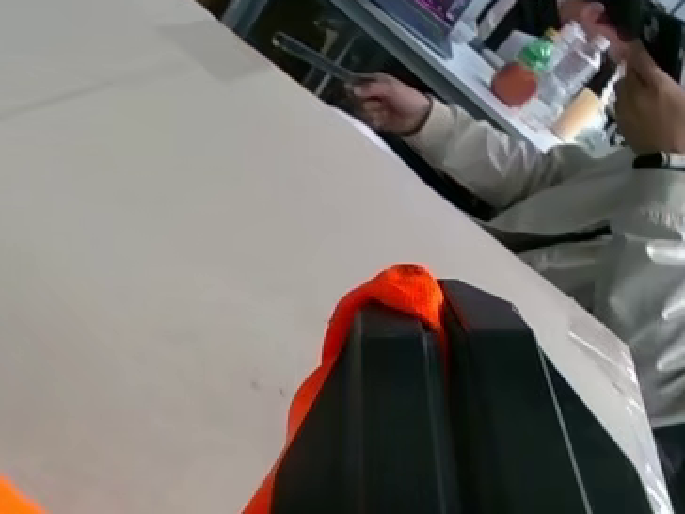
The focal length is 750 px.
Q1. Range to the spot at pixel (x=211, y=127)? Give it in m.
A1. Roughly 0.43 metres from the viewpoint.

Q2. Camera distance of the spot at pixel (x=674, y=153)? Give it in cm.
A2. About 80 centimetres.

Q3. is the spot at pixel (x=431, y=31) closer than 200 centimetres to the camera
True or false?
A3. True

